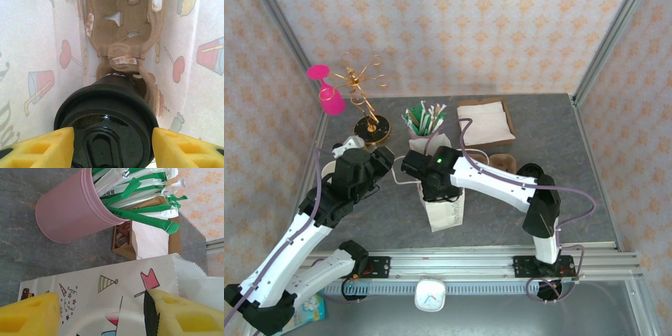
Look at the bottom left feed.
Tell me the along-axis distance from the gripper's tips to the straw tub seen at (71, 211). Measure in cm. Roughly is fine.
That'd be 24 cm.
How distant is the paper bag seen at (85, 284) from the gripper fingertips in cm? Roughly is fine.
14 cm, roughly.
need to line the fingers up with the straw tub seen at (71, 211), which way, left or right?
Confirmed: left.
